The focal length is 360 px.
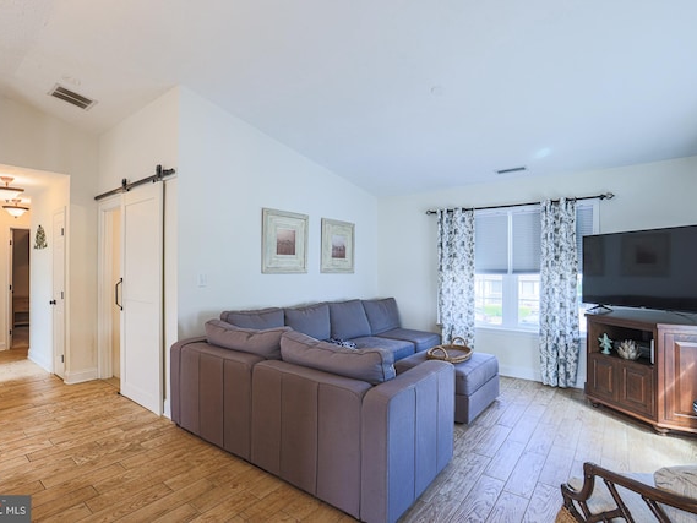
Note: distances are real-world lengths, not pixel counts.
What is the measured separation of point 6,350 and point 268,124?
5651 mm

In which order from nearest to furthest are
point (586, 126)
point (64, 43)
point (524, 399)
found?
point (64, 43)
point (586, 126)
point (524, 399)

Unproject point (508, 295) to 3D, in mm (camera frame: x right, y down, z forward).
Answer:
(2037, 437, 4654)

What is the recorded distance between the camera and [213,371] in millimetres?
2573

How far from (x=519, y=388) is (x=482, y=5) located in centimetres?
376

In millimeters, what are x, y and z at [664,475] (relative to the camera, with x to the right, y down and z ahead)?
(987, 671, 1158)

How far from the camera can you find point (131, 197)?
3.52 meters

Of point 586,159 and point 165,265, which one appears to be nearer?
point 165,265

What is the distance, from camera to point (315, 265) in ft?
15.0

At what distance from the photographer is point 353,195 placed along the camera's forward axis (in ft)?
17.1

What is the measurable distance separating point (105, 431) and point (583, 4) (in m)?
4.41

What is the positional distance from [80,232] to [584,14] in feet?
16.5

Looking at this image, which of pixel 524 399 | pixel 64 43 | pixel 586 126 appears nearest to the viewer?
pixel 64 43

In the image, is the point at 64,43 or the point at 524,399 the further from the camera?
the point at 524,399

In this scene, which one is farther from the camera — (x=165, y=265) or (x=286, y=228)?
(x=286, y=228)

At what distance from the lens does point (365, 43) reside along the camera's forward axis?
8.14 feet

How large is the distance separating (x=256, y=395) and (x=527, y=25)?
2849 mm

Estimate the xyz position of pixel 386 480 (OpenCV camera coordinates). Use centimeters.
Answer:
(18, 106, 175)

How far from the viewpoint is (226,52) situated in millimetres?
2634

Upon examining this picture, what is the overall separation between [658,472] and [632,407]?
2.67 meters

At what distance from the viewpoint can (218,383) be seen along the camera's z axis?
2.54 m

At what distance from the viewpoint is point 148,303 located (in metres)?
3.29

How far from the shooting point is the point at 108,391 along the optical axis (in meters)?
3.80
